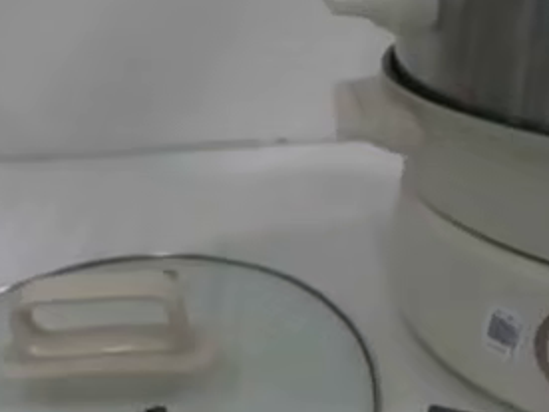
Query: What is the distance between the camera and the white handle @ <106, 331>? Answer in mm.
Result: 342 millimetres
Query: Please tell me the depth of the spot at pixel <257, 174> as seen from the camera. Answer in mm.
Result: 621 millimetres
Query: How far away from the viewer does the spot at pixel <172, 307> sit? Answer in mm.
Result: 322 millimetres
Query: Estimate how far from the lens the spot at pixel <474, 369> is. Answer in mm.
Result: 325 millimetres
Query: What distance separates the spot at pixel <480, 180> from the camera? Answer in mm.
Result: 292 millimetres
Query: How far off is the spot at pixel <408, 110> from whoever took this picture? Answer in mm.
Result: 323 millimetres
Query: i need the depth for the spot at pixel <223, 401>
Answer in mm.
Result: 340 millimetres
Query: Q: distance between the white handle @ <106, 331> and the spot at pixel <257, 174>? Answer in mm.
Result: 305 millimetres
